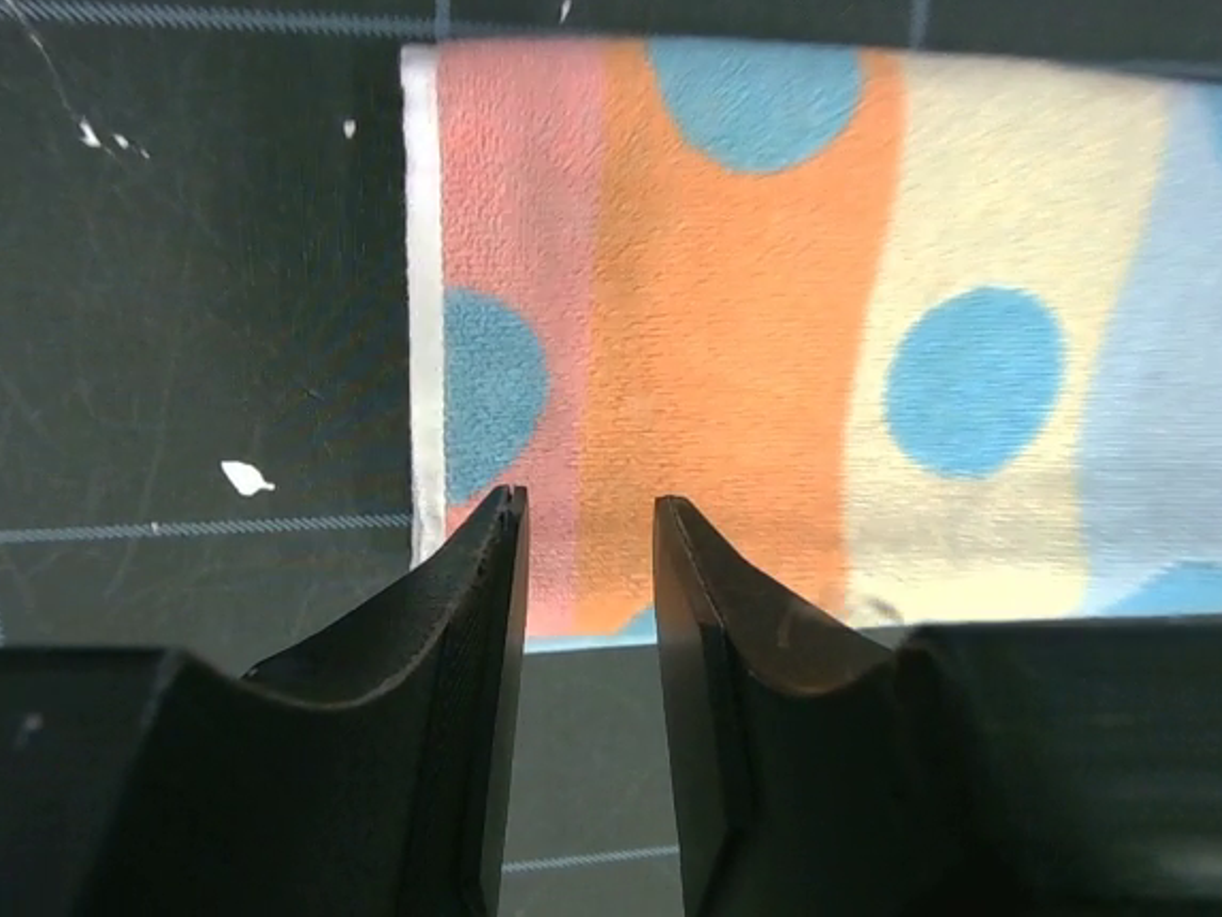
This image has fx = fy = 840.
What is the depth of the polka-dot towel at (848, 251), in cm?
18.7
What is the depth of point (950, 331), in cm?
18.7
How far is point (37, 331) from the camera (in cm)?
17.3
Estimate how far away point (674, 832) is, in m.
0.241
